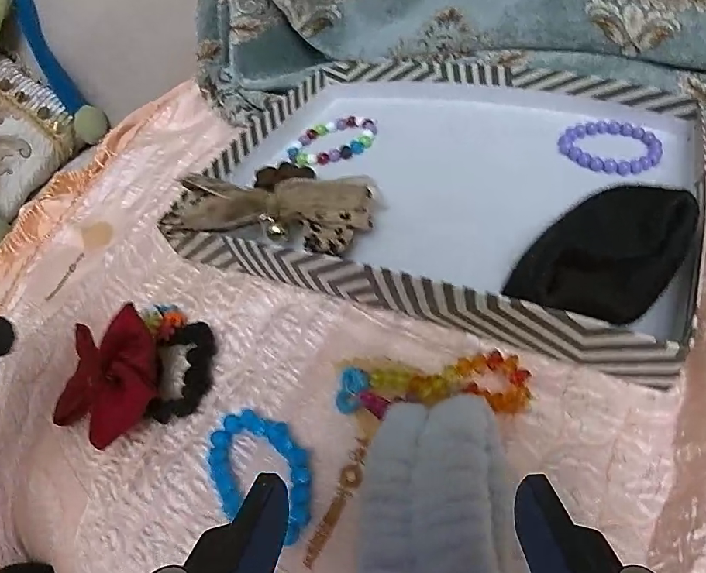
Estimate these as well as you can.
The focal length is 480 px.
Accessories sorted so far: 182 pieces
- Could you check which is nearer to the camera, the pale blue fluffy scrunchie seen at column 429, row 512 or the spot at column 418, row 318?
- The pale blue fluffy scrunchie seen at column 429, row 512.
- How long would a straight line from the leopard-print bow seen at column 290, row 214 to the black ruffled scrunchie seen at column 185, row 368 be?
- Roughly 110 mm.
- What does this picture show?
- It shows beaded bracelets and hair accessories in and around a shallow box on a pale pink quilted cloth, with a gripper at the bottom edge.
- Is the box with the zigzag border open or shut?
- It is open.
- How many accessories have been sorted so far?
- 182 pieces
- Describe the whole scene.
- An open box with a striped border sits on a pale pink cloth, holding two bead bracelets, a spotted bow and a black fabric item. In front of it lie a red bow with a black hair tie, a blue bracelet, a colourful bracelet and a pale fluffy item near the dark gripper fingers. A patterned blue-green fabric is behind the box.
